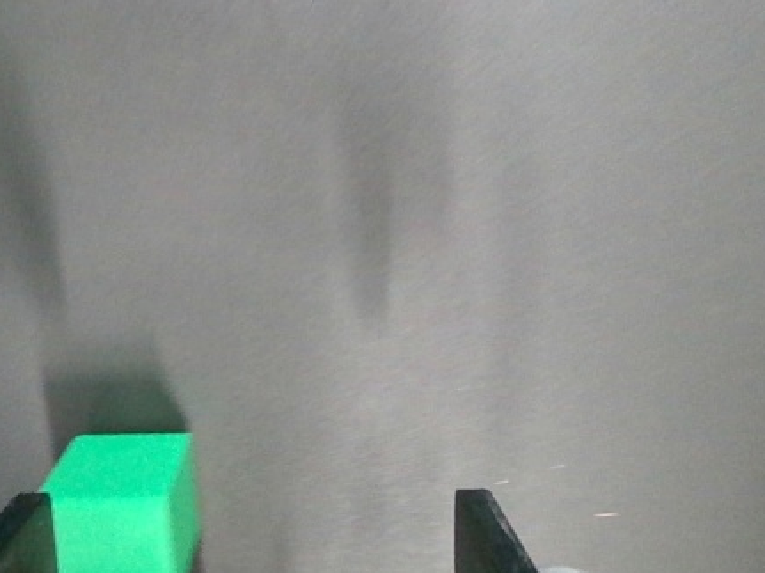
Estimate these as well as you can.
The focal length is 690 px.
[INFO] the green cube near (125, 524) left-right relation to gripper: left
